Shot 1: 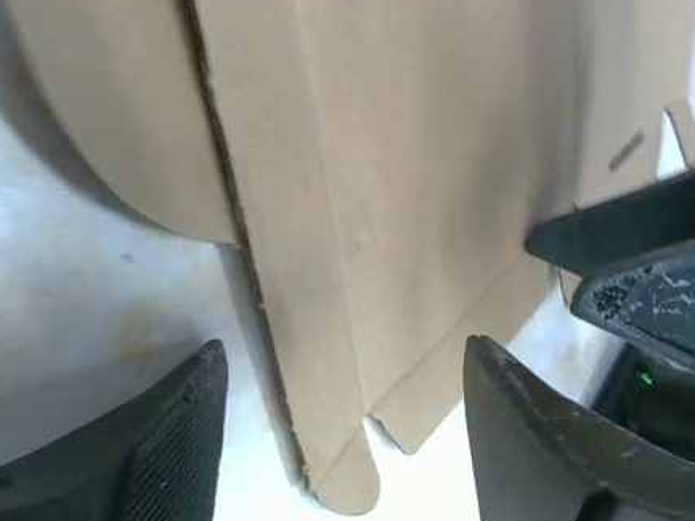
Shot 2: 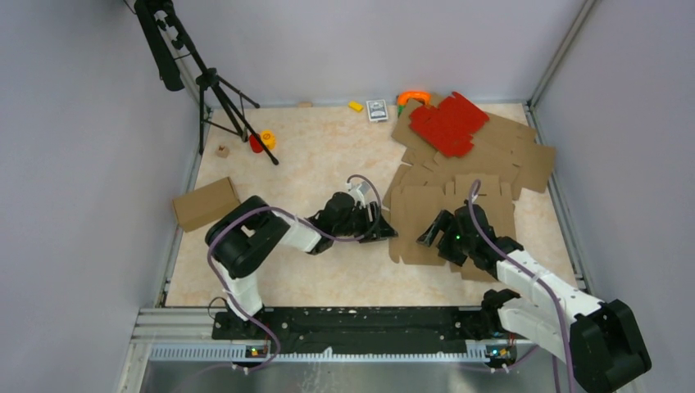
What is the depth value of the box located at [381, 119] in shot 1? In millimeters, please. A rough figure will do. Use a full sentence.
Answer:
The distance from the camera to the box located at [381, 119] in shot 1 comes out to 188 mm.
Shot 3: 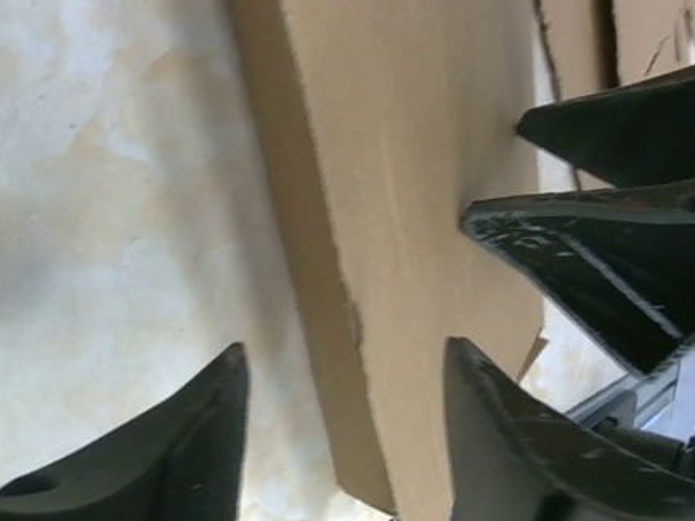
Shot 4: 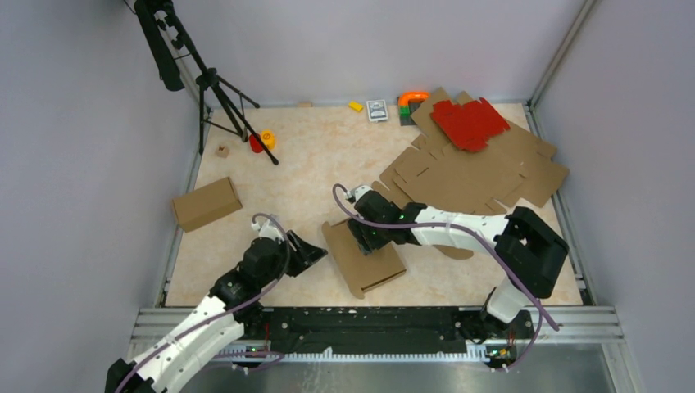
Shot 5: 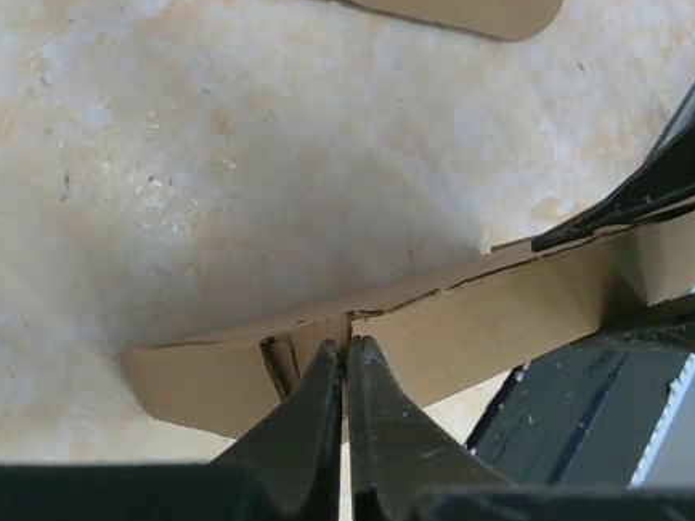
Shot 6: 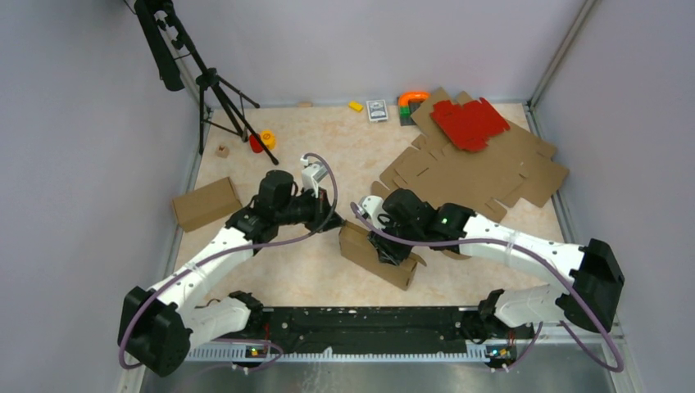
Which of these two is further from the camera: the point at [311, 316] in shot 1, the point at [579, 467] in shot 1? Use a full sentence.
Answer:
When the point at [311, 316] in shot 1 and the point at [579, 467] in shot 1 are compared by camera distance, the farther is the point at [311, 316] in shot 1.
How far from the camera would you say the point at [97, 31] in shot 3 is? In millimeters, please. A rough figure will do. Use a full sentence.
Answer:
Measured from the camera, the point at [97, 31] in shot 3 is 163 mm away.
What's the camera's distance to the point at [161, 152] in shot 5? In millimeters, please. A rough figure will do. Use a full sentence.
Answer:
The camera is separated from the point at [161, 152] in shot 5 by 294 mm.
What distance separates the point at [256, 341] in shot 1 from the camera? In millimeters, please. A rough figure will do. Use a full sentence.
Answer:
The camera is separated from the point at [256, 341] in shot 1 by 165 mm.
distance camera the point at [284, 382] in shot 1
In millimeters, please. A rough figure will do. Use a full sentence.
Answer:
Measured from the camera, the point at [284, 382] in shot 1 is 172 mm away.
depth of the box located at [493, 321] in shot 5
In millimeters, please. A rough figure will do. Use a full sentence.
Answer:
The box located at [493, 321] in shot 5 appears at a camera distance of 201 mm.
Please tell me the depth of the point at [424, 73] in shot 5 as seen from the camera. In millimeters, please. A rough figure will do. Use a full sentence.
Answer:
From where the picture was taken, the point at [424, 73] in shot 5 is about 379 mm away.
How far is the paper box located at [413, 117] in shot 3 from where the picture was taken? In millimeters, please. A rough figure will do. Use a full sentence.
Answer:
The range from the camera to the paper box located at [413, 117] in shot 3 is 209 mm.
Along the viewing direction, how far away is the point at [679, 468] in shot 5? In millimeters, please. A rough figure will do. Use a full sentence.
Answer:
The camera sees the point at [679, 468] in shot 5 at a depth of 467 mm.
